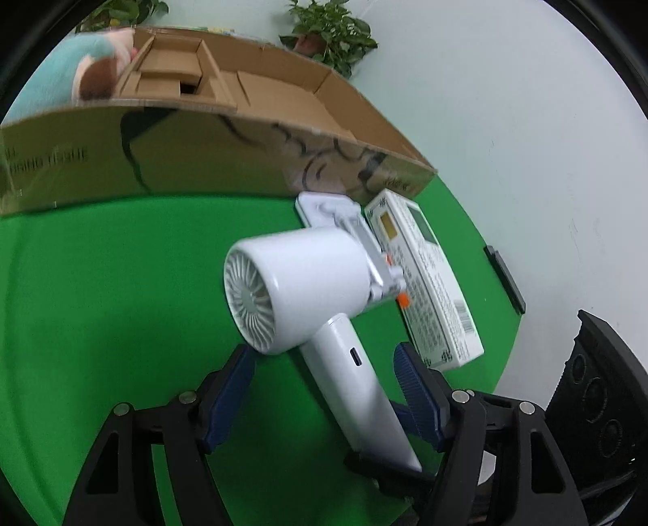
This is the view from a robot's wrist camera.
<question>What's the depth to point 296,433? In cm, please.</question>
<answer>11.7 centimeters</answer>
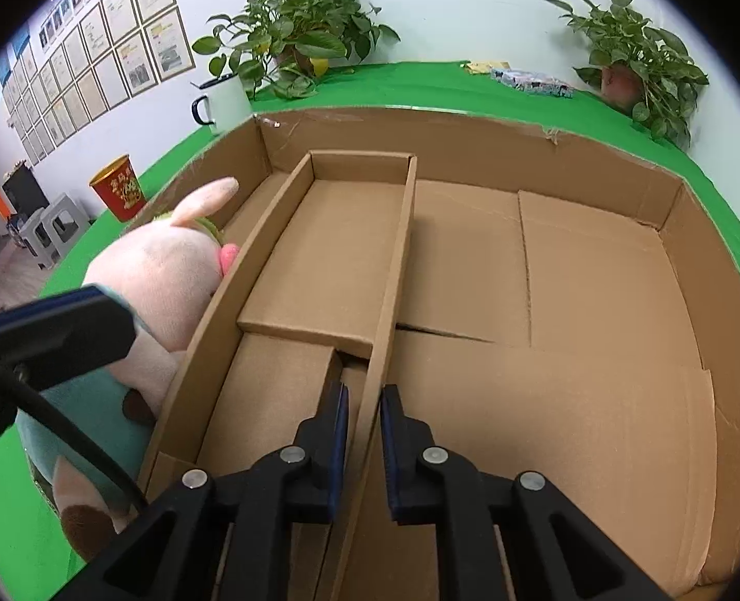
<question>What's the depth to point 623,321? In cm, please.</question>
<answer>17.7 centimeters</answer>
